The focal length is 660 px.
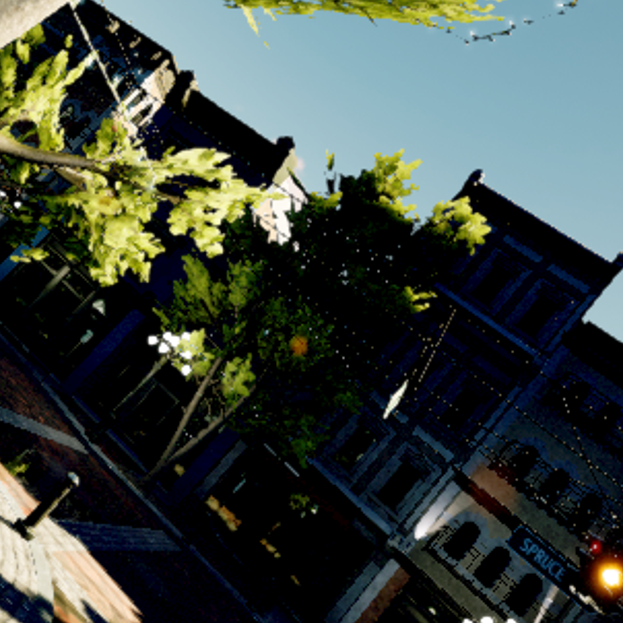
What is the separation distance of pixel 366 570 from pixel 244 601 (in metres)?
5.07

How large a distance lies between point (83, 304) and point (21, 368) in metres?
4.03

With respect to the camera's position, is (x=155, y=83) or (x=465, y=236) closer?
(x=465, y=236)

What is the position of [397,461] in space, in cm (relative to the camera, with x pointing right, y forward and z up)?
(236, 2023, -435)

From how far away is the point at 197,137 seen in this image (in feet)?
78.7

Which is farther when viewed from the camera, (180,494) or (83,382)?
(83,382)

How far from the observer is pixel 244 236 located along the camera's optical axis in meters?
19.5

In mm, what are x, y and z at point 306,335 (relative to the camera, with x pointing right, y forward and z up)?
(-229, 16531, -550)

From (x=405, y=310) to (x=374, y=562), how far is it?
23.8 feet

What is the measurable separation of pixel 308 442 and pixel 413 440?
508 cm

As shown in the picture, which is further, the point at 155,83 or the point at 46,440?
the point at 155,83

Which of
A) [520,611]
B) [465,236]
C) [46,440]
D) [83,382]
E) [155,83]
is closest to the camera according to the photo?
[46,440]

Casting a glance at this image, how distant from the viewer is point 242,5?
4.97 m

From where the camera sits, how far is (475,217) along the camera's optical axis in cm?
1743

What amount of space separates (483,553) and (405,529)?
217 centimetres

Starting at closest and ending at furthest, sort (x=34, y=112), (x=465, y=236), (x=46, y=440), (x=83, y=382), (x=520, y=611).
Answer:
(x=34, y=112)
(x=46, y=440)
(x=465, y=236)
(x=520, y=611)
(x=83, y=382)

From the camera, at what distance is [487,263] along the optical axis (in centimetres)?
2221

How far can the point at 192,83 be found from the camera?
23.8m

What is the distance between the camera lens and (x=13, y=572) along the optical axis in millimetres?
6336

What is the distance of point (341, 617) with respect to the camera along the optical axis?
18.7 meters

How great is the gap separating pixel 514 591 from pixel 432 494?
10.2ft

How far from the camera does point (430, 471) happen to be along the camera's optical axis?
20.0m

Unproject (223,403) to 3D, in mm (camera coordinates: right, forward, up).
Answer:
(-2293, 16580, -2279)
